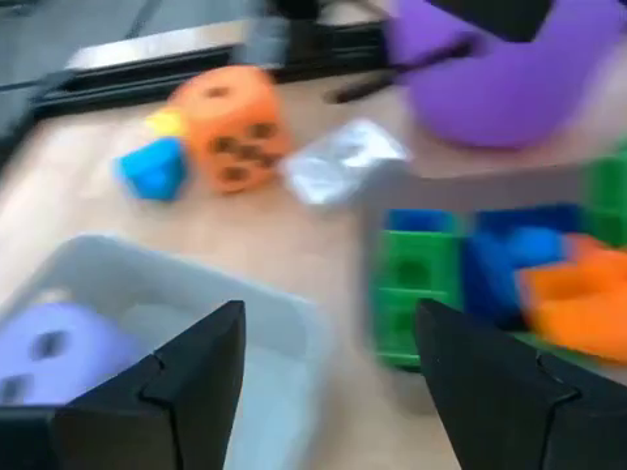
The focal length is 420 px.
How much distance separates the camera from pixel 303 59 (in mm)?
470

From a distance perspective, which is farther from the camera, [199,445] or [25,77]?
[25,77]

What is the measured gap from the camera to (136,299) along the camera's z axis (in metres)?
0.313

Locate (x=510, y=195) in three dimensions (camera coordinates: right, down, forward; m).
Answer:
(0.128, -0.026, 0.283)

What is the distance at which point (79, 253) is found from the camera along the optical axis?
271mm

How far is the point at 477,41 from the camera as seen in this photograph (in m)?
0.263

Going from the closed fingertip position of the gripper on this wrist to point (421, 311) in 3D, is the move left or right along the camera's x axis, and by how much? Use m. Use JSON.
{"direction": "right", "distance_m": 0.022}

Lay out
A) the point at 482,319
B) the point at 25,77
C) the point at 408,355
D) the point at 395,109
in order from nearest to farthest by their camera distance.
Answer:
the point at 408,355, the point at 482,319, the point at 395,109, the point at 25,77

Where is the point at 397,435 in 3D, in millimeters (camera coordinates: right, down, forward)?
(47, 113, 240)

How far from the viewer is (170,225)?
0.377m

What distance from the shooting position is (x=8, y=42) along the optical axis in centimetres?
311.2

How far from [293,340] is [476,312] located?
0.335ft

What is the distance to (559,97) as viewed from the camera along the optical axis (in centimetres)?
30.3

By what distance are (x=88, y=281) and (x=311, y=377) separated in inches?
6.52

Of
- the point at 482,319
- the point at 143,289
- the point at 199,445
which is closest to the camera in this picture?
the point at 199,445

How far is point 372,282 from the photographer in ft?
0.713

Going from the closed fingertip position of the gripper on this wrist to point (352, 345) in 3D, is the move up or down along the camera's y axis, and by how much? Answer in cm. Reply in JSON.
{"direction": "down", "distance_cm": 5.2}

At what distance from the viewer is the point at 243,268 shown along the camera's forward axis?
13.09 inches

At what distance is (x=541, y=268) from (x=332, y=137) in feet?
0.725

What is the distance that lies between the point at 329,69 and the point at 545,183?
0.883 ft

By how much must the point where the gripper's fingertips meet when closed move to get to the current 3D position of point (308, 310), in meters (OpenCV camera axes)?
(-0.006, 0.016, 0.096)

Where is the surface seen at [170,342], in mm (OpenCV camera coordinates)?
(-27, 20, 78)

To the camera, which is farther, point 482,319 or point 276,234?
point 276,234

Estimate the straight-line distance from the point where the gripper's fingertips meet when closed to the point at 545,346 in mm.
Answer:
139

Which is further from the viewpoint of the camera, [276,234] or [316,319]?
[276,234]

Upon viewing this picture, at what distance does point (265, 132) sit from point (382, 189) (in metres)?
0.128

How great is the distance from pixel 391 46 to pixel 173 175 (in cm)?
26.4
